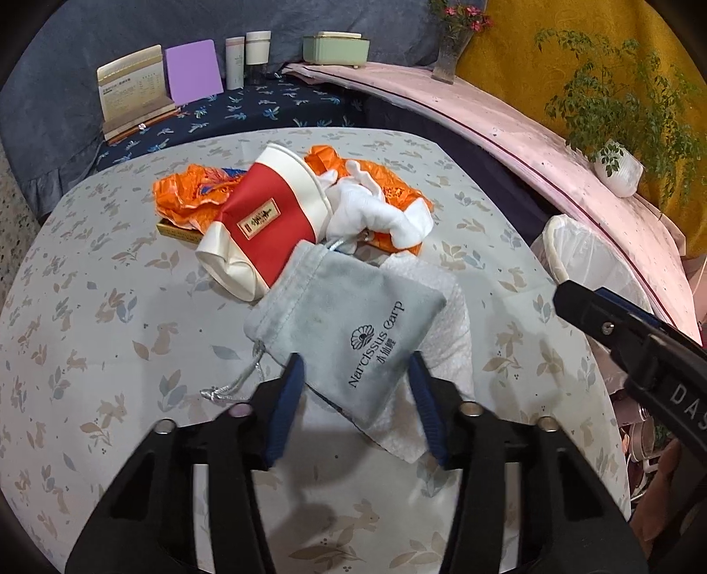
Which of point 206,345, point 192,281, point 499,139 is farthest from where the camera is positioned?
point 499,139

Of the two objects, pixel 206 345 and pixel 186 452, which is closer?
pixel 186 452

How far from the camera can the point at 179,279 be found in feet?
0.570

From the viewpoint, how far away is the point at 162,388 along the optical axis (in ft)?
0.419

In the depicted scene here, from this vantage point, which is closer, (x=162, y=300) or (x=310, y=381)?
(x=310, y=381)

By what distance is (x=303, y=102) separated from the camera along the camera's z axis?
55.6cm

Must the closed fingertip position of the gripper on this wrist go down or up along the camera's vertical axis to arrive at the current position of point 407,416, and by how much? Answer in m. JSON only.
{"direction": "down", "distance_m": 0.036}

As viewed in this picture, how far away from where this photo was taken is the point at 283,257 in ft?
0.583

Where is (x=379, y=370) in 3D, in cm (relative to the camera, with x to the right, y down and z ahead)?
(1.2, 3.9, 12.4)

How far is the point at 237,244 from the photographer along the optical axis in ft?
0.512

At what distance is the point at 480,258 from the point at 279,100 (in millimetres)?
630

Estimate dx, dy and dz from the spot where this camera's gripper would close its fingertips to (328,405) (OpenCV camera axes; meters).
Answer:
(-0.014, 0.031, 0.010)

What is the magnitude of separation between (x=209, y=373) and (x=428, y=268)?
0.476 ft

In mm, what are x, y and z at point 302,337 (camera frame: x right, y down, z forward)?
(-28, 27, 142)

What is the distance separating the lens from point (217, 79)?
0.561 metres

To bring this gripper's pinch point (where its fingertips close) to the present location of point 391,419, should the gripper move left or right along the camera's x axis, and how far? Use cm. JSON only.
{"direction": "right", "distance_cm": 2.0}

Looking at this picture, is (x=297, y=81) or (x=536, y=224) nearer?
(x=536, y=224)

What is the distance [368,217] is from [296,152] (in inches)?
8.07

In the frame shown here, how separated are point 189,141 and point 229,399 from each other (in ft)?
1.686

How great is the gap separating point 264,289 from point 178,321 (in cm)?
6.5

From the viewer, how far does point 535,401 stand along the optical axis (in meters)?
0.151

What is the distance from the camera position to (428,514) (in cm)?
10.5

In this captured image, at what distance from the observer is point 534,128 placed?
24.60 inches

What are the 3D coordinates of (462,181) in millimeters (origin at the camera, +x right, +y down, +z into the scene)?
(140, -136, 315)

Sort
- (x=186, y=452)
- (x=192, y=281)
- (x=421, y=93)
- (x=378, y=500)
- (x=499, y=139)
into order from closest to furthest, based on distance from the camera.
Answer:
(x=186, y=452)
(x=378, y=500)
(x=192, y=281)
(x=499, y=139)
(x=421, y=93)

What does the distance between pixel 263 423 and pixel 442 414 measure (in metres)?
0.055

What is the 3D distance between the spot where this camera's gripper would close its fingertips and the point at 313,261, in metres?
0.061
